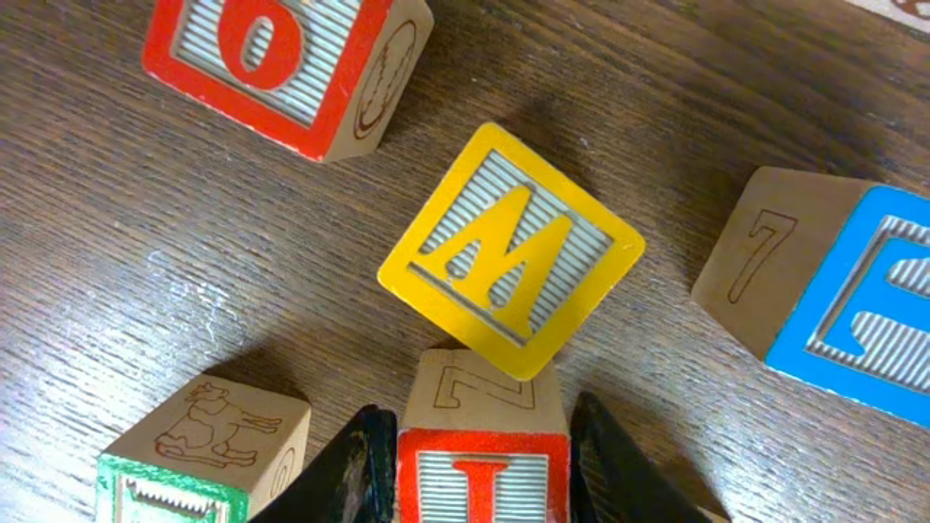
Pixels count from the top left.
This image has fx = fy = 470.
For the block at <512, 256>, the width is 2.9 centimeters.
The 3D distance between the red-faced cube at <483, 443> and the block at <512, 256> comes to 3.1 centimeters.
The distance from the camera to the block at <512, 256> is 7.0 centimeters.
